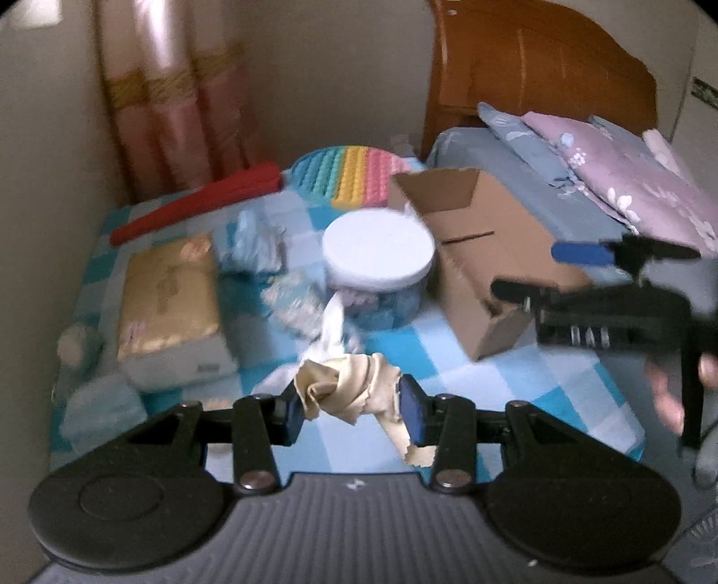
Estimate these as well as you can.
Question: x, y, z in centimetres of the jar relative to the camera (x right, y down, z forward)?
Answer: (1.8, -3.8, 27.3)

